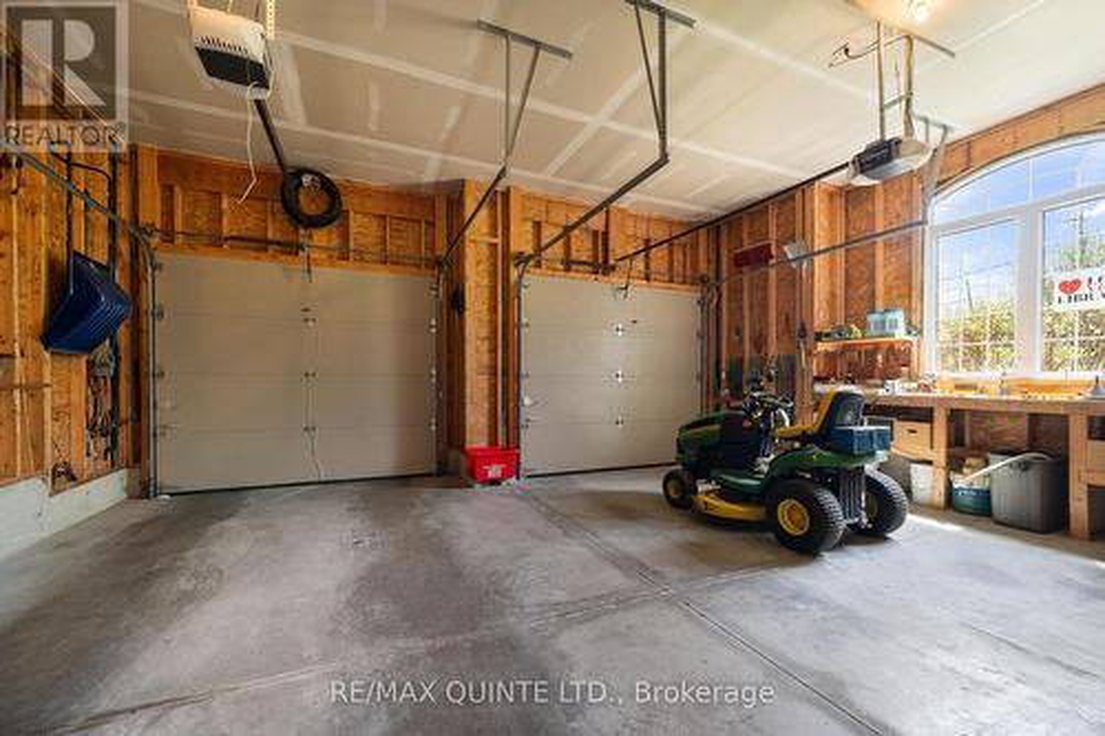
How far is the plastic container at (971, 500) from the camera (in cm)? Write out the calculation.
Endpoints: (950, 499), (990, 499)
Real span ≈ 33.9 cm
Apparent span = 990 - 950 = 40 px
Focal length ≈ 450 px
Depth = focal length × real span / apparent span = 450 × 33.9 / 40 = 381.4 cm
